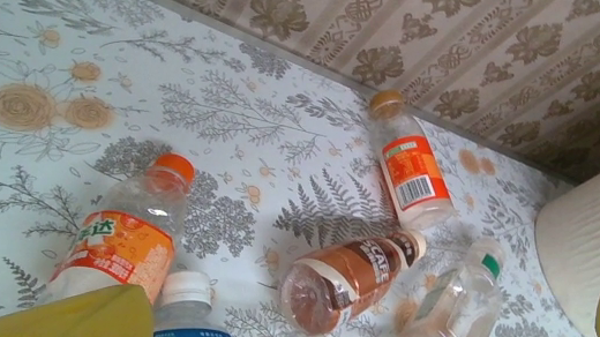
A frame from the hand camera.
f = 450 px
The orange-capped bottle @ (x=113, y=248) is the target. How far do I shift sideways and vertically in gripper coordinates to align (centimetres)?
Left by 14.6 cm / down by 9.6 cm

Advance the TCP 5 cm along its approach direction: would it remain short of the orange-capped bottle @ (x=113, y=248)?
Yes

